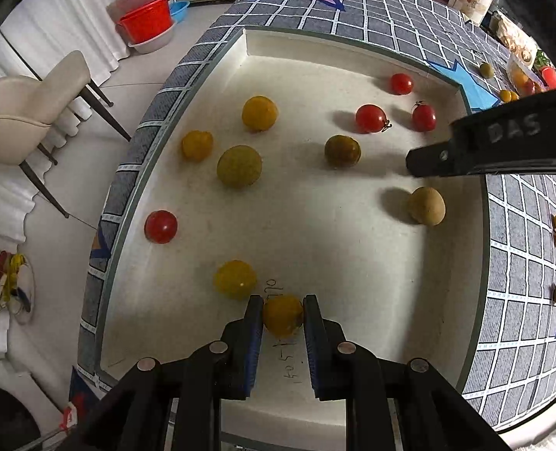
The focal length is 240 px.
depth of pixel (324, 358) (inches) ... 3
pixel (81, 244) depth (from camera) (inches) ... 28
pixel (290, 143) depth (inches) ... 6
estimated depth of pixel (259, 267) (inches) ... 5
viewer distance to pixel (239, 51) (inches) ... 7
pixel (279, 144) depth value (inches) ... 6
